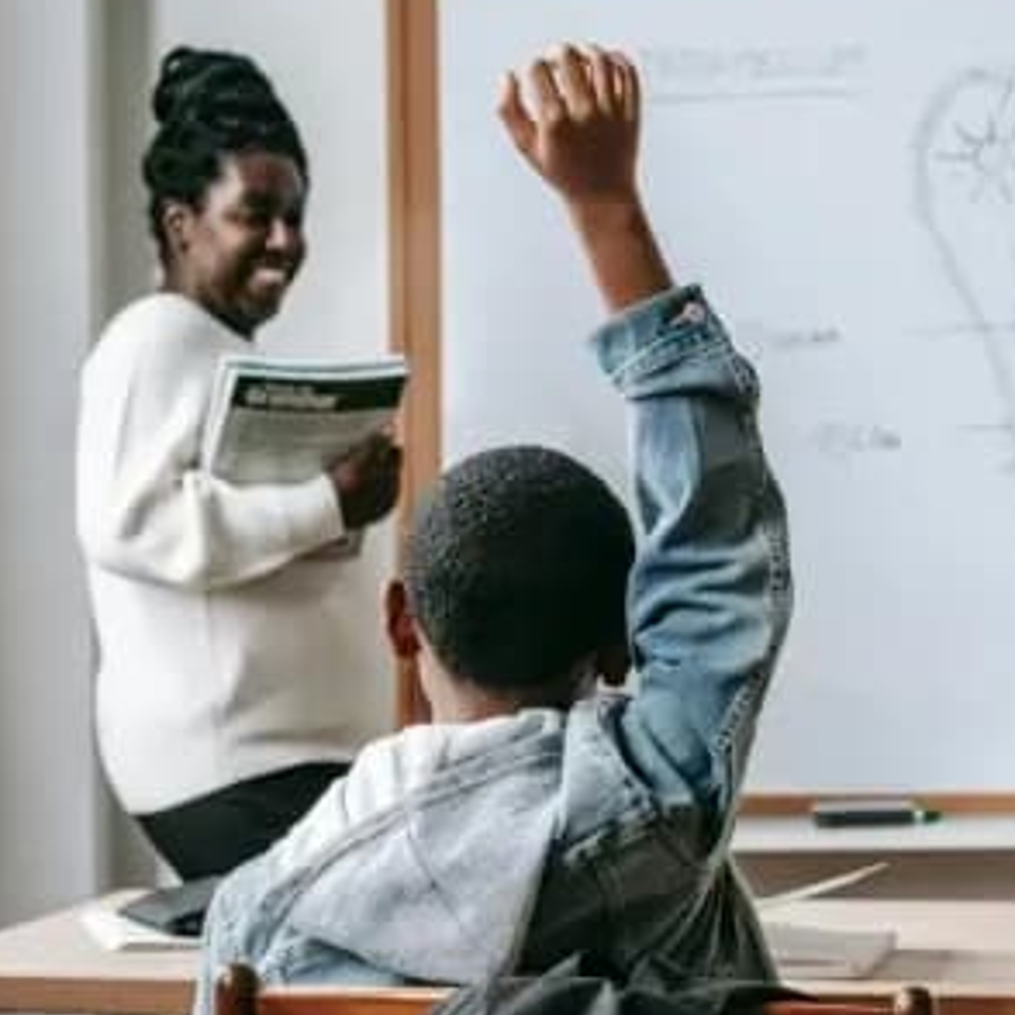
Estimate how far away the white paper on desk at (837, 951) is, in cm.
203.5
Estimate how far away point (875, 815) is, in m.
3.19
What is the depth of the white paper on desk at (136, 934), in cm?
207.0
